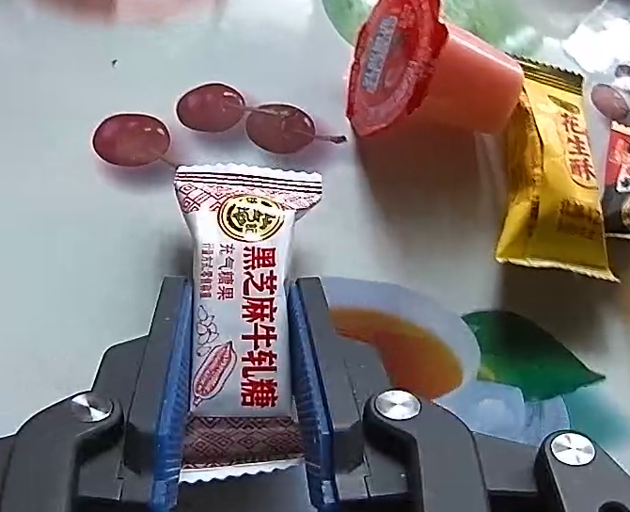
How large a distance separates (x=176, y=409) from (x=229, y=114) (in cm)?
9.6

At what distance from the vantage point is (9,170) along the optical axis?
0.445ft

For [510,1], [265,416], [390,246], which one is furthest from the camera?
[510,1]

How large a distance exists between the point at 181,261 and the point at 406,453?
79 mm

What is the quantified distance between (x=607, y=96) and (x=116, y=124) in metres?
0.180

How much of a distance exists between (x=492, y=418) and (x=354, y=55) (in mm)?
117

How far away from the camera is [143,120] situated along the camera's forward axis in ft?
0.496

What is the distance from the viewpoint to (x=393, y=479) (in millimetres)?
78

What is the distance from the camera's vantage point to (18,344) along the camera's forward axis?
119 mm

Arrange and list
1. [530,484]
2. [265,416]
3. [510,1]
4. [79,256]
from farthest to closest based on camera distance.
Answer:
1. [510,1]
2. [79,256]
3. [265,416]
4. [530,484]

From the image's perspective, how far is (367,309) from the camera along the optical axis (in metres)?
0.143

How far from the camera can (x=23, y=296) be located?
0.124m

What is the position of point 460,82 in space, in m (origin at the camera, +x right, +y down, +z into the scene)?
(0.040, -0.045, 0.147)

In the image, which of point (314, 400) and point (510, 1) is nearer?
point (314, 400)

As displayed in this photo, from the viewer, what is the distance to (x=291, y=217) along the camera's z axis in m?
0.126

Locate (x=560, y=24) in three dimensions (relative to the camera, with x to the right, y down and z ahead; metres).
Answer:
(0.107, -0.092, 0.215)

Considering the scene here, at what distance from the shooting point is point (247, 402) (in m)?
0.111

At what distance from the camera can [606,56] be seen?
0.697ft

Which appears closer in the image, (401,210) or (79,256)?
(79,256)

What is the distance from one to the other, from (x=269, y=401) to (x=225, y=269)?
1.12 inches

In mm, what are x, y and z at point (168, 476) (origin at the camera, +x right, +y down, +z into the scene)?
(-20, 33, 78)

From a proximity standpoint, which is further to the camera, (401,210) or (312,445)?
(401,210)

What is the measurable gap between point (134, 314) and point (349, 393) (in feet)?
0.203
